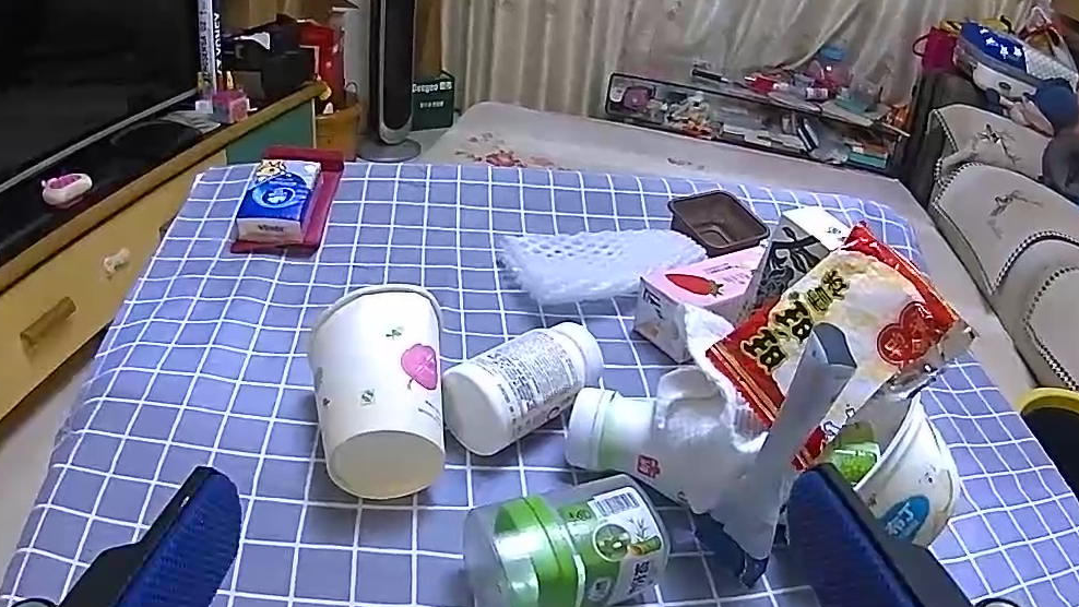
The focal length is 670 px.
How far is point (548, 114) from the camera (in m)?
2.711
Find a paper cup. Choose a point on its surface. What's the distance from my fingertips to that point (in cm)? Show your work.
Where the fingertips would meet: at (502, 467), depth ≈ 13.1 cm
Paper cup: at (374, 343), depth ≈ 30.8 cm
Forward = object depth - fingertip depth = 30.8 - 13.1 = 17.7 cm
Right of the fingertips ≈ -6.0 cm
Down from the fingertips ≈ -1.1 cm
Straight-line distance = √(forward² + right² + down²) = √(17.7² + (-6.0)² + (-1.1)²) = 18.7 cm
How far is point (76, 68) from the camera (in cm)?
143.2
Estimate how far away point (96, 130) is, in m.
1.562
